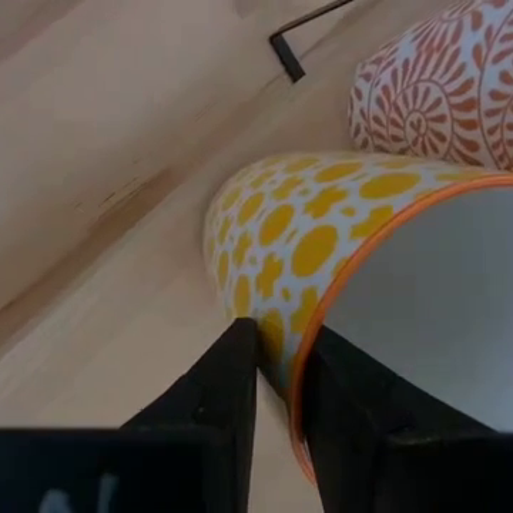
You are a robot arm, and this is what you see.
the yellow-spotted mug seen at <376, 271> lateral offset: Right by 37 millimetres
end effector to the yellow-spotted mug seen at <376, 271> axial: 49 millimetres
